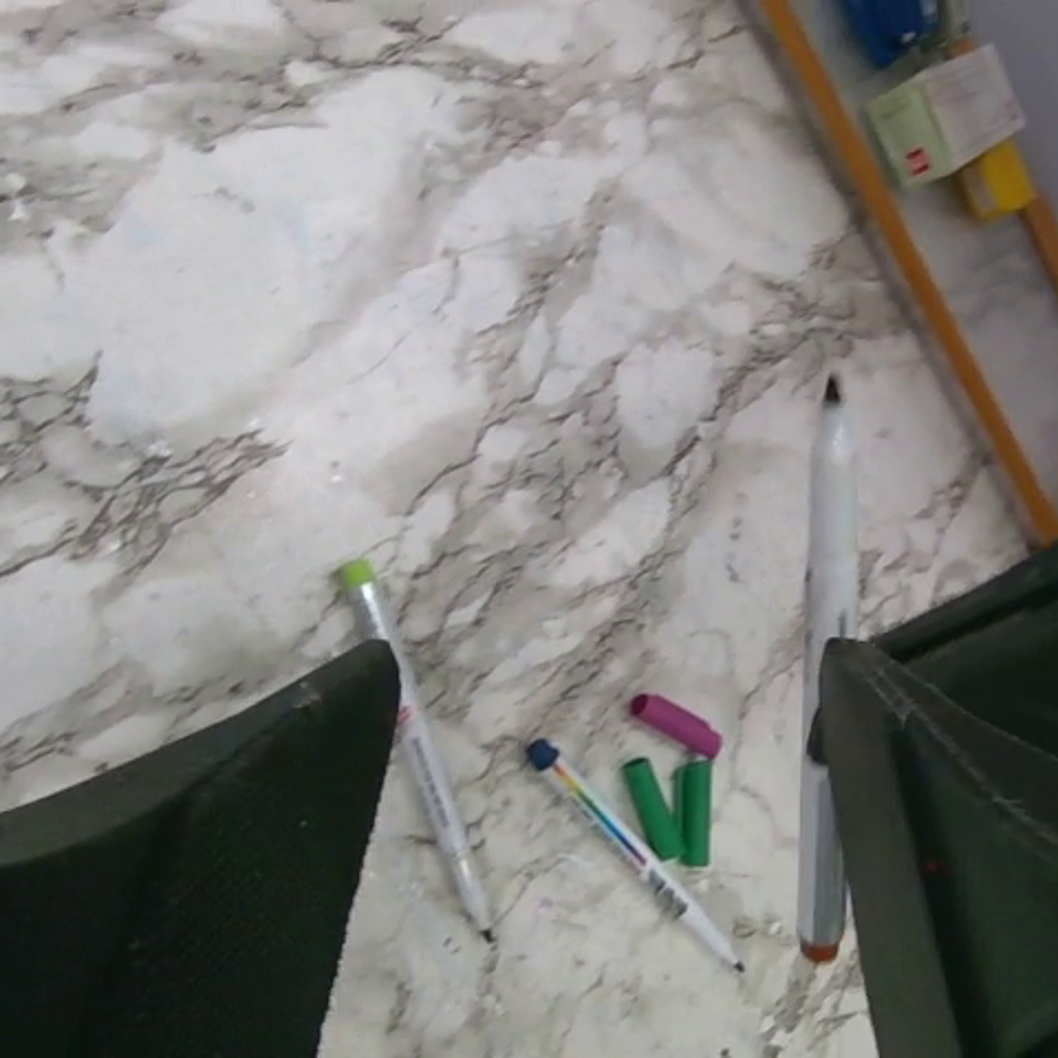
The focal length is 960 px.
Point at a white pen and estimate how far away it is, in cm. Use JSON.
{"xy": [355, 574], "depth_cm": 31.1}
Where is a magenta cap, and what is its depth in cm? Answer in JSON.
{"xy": [662, 715], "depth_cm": 37.6}
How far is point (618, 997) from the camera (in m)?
0.35
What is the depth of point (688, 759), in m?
0.39
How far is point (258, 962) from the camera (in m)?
0.10
